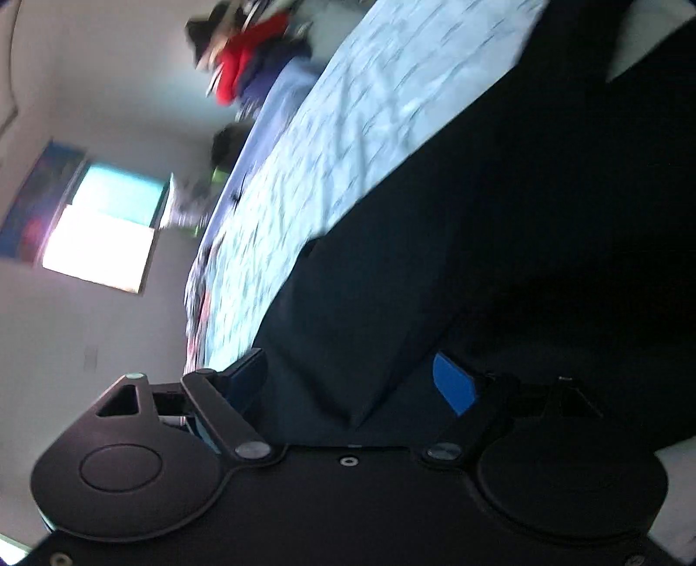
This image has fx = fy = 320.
Does the camera see point column 477, row 503 at a greater distance than point column 126, row 159? Write 1 for yes and 0 for no. -> 0
What depth does the camera see point column 148, row 240 at? -> Approximately 2.37 m.
If I drew a straight line from point column 190, row 64 to point column 477, row 503, how long would it be? -> Approximately 2.98 m.
Depth reading at point column 511, row 181? -> It's roughly 0.15 m from the lens.
What depth does the camera see point column 386, row 147 at? -> It's about 0.29 m away.
